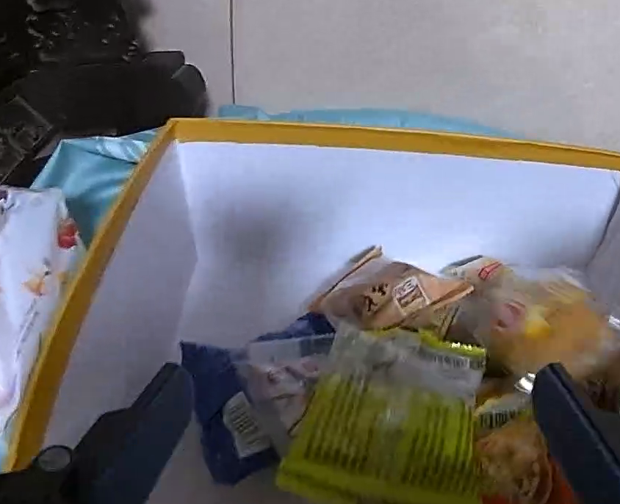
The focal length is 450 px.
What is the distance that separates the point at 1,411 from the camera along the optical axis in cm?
21.5

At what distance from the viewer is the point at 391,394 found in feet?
0.593

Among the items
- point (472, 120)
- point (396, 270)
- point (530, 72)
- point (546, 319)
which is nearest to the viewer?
point (546, 319)

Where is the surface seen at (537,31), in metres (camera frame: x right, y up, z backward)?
(0.222, 0.222, -0.372)

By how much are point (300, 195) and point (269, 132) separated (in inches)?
1.93

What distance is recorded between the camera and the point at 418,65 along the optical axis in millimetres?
420

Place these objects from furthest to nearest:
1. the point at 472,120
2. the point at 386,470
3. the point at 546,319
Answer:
the point at 472,120 > the point at 546,319 > the point at 386,470

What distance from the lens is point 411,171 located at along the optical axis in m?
0.275

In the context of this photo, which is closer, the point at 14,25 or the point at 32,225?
the point at 32,225

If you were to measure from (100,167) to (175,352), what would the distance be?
0.208 meters

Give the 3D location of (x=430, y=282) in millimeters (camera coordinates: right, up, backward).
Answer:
(66, -17, -243)

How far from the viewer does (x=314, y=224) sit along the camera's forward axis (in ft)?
1.021

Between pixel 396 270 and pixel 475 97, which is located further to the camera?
pixel 475 97

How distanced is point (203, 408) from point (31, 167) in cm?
29.0

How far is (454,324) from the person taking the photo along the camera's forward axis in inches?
8.70

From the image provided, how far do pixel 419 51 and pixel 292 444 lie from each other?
38.7 centimetres

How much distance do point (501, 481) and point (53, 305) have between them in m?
0.283

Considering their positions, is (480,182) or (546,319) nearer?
(546,319)

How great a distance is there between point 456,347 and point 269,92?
354 millimetres

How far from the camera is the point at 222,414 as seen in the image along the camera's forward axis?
204 millimetres

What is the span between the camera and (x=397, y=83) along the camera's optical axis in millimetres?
438

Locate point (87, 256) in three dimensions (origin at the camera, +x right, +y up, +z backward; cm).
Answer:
(-9.4, -0.2, -17.4)

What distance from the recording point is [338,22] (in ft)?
1.317
